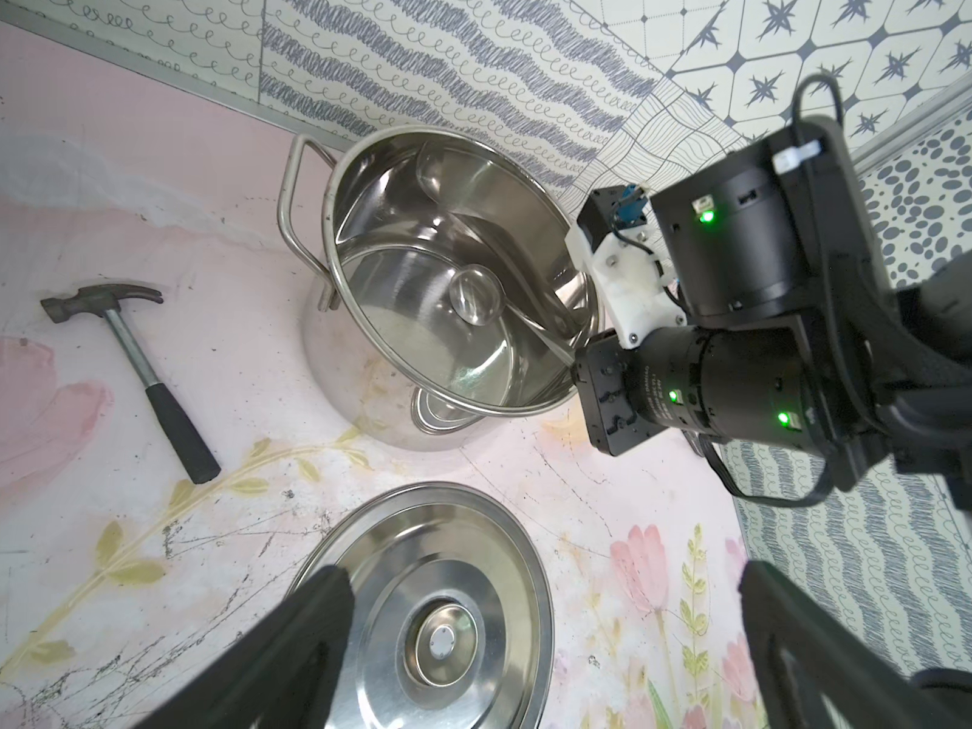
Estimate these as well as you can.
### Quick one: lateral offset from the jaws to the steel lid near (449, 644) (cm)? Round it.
From here, 9 centimetres left.

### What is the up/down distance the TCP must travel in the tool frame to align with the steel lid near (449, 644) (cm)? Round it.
It's 29 centimetres down.

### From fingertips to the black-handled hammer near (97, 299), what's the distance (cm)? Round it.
The black-handled hammer near (97, 299) is 42 centimetres away.

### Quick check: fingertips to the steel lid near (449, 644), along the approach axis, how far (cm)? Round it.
Still 16 centimetres.

